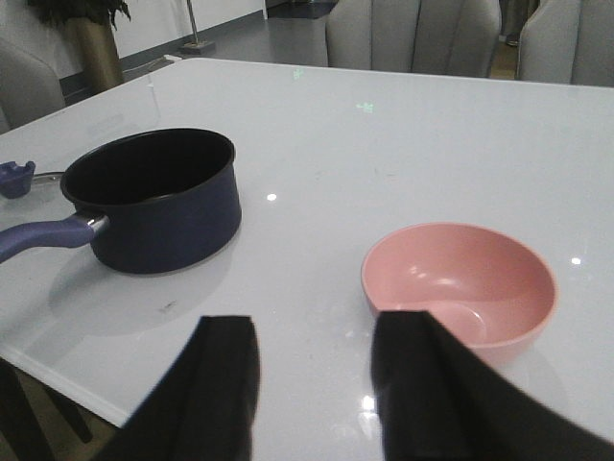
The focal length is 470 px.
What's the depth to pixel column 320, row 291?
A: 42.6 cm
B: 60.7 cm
A
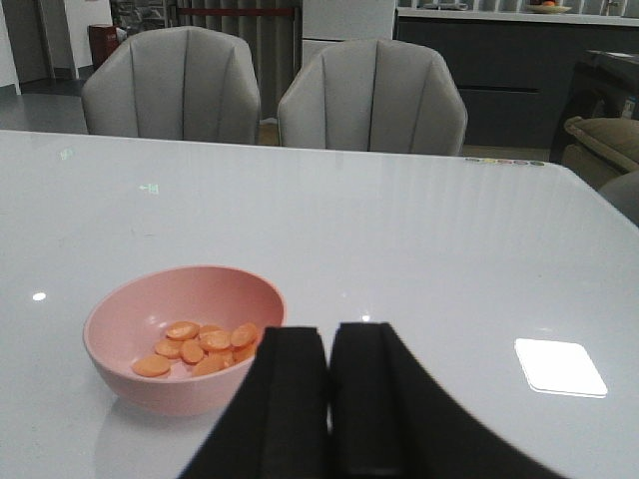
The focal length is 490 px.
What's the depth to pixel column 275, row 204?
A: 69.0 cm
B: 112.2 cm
A
